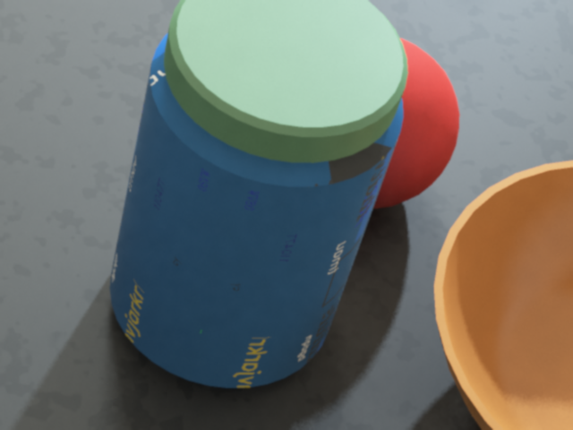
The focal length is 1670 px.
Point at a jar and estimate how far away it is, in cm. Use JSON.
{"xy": [254, 182], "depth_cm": 48.8}
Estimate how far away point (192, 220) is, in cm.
50.9
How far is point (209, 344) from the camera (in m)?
0.55
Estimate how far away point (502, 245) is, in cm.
60.4
